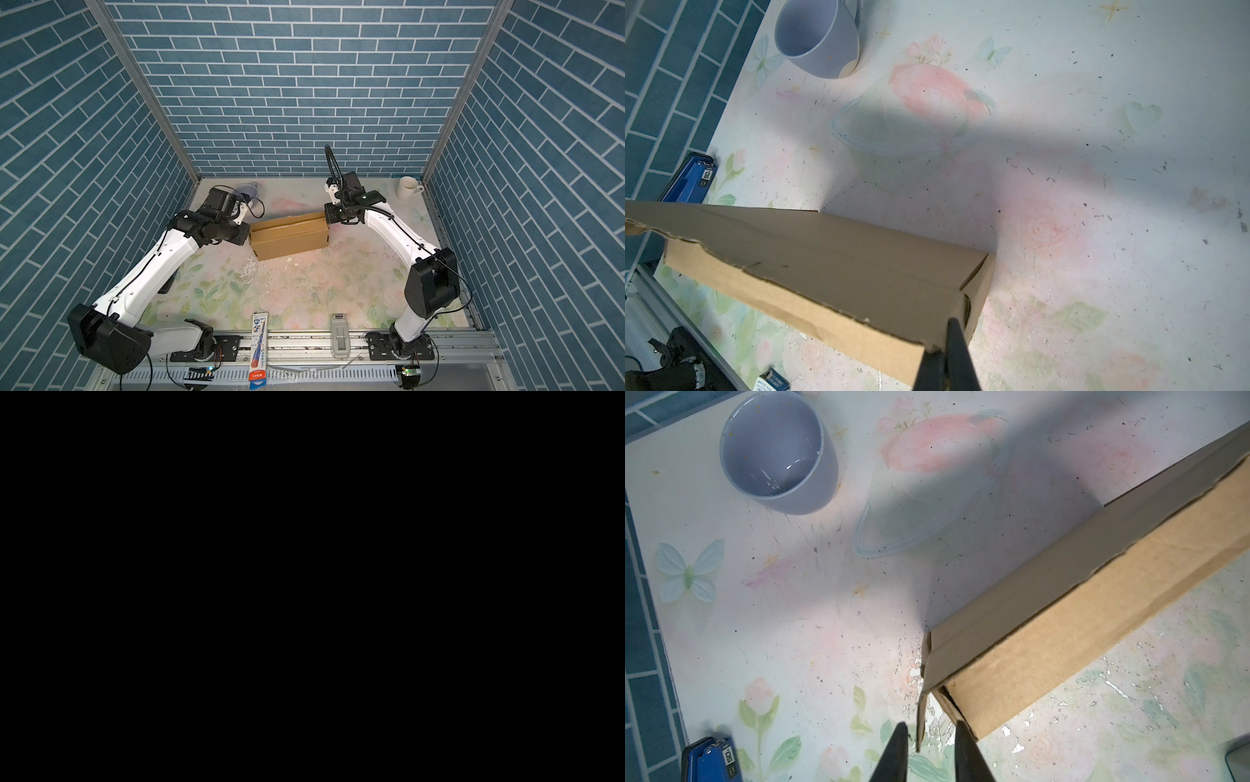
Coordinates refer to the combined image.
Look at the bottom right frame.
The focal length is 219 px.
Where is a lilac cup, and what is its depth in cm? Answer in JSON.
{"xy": [776, 454], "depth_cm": 30.1}
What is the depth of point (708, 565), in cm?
31.3
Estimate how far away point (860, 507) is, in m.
0.308
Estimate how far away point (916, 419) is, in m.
0.314
